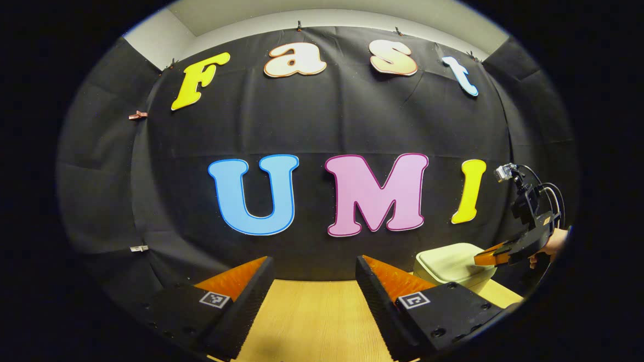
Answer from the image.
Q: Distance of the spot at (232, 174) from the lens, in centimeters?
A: 54.6 centimeters
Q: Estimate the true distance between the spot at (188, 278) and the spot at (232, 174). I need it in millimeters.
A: 666 millimeters
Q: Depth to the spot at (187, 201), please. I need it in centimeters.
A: 54.7 centimeters
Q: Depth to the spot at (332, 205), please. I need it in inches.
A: 22.4 inches
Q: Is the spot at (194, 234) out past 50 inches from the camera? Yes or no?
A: No
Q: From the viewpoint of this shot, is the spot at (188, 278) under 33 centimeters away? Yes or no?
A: No
